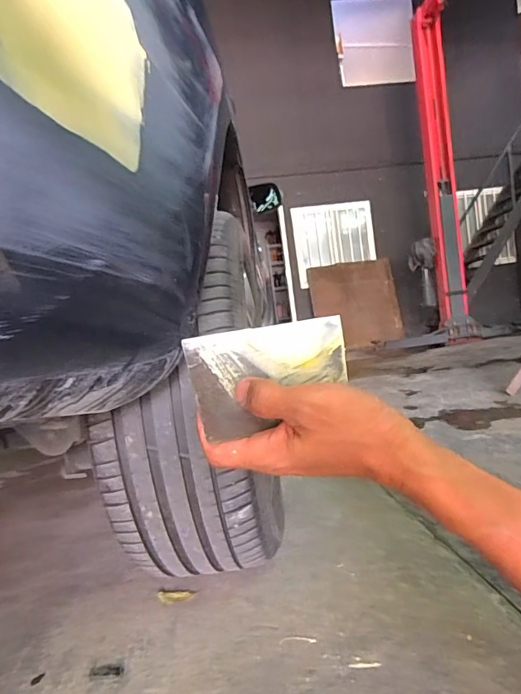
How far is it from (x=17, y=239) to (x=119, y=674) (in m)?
0.68

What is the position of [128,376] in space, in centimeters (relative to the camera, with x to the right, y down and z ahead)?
(-13.5, 3.2, 49.0)

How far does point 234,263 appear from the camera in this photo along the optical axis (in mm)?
776

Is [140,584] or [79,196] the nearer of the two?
[79,196]

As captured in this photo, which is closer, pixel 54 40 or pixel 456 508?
pixel 456 508

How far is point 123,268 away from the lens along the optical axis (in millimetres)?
410

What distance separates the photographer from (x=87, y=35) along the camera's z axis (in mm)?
350

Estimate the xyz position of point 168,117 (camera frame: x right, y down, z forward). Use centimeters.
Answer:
(-9.1, -23.6, 48.6)

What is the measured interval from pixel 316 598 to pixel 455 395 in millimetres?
1870

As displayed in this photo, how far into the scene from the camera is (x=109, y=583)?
95.3cm

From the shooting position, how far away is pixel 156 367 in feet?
1.74

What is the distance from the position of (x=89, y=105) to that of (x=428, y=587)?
86.1cm

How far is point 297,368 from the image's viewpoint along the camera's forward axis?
13.29 inches

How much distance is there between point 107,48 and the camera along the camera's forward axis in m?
0.37

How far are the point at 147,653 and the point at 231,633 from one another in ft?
0.44

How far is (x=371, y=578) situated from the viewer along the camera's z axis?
2.720 feet

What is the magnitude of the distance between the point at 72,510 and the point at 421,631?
112.2cm

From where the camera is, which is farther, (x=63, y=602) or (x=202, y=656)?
(x=63, y=602)

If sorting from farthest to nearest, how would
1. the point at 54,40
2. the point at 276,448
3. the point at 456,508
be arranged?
the point at 54,40 → the point at 276,448 → the point at 456,508

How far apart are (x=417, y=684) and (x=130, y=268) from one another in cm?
62.7

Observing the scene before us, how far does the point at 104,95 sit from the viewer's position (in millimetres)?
364

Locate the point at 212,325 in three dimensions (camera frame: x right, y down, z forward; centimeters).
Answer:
(-6.7, -3.1, 69.4)

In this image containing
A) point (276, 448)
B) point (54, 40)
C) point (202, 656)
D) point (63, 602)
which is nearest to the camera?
point (276, 448)
